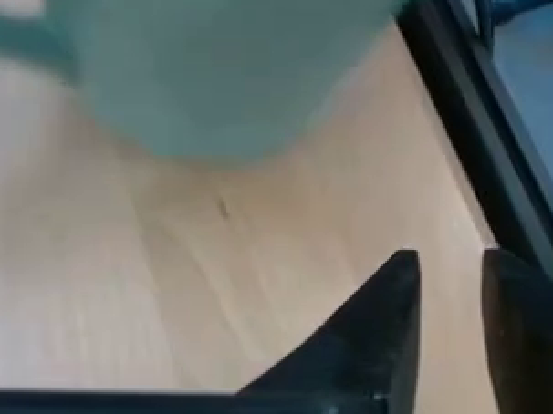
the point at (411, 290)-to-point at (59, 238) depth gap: 6.0 cm.
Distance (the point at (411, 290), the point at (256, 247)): 7.3 cm.
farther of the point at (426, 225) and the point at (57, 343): The point at (426, 225).
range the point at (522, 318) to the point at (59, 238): 10.8 cm.
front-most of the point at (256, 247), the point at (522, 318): The point at (522, 318).
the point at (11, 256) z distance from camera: 14.3 cm.
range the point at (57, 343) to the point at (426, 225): 9.6 cm.
